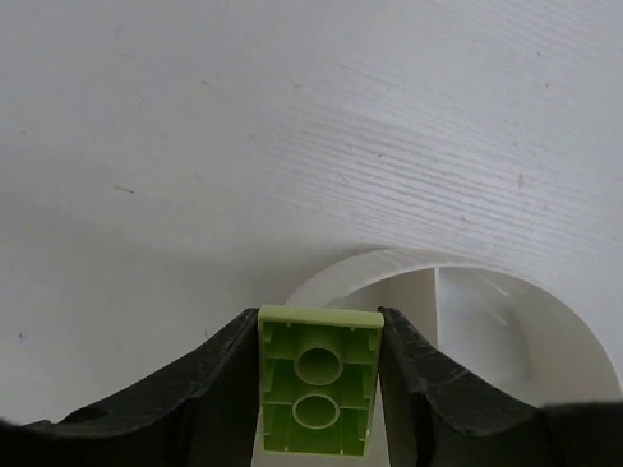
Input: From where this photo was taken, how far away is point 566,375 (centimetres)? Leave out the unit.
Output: 22.4
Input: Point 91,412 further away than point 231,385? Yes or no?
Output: no
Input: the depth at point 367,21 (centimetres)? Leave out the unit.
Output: 25.5
